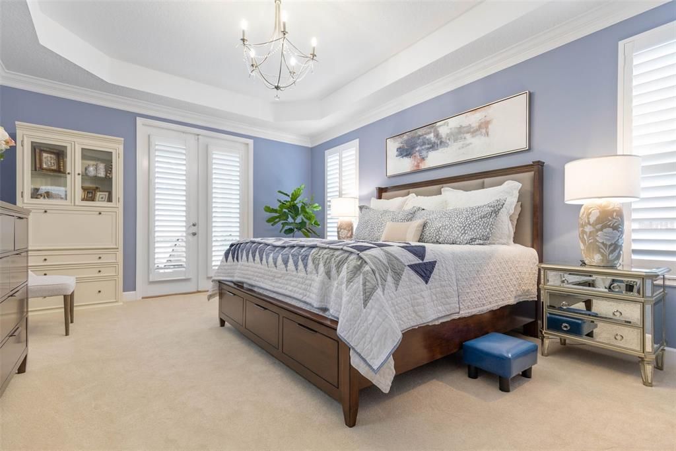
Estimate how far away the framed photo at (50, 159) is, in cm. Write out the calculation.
Endpoints: (35, 160), (65, 160)
Real size ≈ 33.0 cm
Apparent size = 65 − 35 = 30 px
Focal length ≈ 320 px
Depth = focal length × real size / apparent size = 320 × 33.0 / 30 = 352.0 cm
